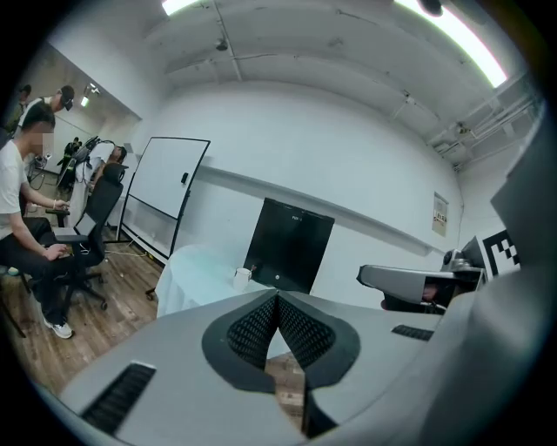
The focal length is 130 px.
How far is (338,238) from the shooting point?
50.09 inches

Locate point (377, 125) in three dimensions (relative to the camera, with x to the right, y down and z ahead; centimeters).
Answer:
(122.4, -121.5, 118.2)

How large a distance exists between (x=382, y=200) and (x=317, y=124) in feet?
3.558

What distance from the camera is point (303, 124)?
1.238m

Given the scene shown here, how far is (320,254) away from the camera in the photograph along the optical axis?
2.190 ft

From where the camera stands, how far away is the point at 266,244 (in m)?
0.694

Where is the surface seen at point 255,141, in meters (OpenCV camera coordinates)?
(-0.249, -0.873, 1.259)

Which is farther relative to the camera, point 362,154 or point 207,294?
point 362,154

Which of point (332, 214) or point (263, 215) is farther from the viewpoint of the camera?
point (332, 214)

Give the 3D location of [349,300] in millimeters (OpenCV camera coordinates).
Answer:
(781, 860, 1231)

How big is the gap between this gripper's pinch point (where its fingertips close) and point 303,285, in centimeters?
63.4

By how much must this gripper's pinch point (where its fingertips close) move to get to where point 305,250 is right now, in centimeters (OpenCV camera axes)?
(13.4, 8.9, 56.3)

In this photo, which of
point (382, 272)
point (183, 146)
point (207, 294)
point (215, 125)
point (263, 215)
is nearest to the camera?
point (382, 272)

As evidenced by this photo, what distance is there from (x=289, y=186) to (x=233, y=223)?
27.59 inches

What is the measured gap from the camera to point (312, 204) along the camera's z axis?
131.9cm

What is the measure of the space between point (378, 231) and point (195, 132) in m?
2.505

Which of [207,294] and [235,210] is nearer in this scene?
[207,294]

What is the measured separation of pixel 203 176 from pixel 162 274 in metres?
1.252

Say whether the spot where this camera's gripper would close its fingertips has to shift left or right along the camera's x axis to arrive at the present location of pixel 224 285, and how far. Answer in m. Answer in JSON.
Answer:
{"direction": "left", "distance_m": 0.263}

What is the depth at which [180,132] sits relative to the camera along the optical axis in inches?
53.30

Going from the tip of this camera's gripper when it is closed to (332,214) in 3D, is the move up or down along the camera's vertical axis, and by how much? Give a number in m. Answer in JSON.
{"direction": "up", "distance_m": 0.142}

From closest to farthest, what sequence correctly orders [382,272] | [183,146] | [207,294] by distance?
1. [382,272]
2. [207,294]
3. [183,146]

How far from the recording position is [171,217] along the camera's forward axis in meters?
1.122

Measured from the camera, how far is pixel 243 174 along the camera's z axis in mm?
1244

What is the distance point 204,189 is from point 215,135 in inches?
26.20

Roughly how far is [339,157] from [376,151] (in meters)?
0.493

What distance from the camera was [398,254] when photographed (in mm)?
1212
